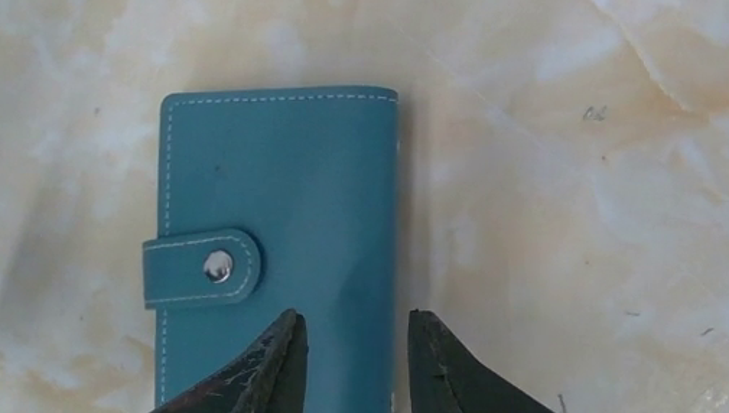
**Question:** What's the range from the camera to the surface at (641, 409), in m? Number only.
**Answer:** 0.169

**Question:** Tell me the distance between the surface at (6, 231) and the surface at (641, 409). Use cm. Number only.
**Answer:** 22.2

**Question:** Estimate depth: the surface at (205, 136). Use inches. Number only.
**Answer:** 7.4

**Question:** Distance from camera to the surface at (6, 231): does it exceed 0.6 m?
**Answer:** No

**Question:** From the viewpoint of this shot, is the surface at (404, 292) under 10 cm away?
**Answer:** No

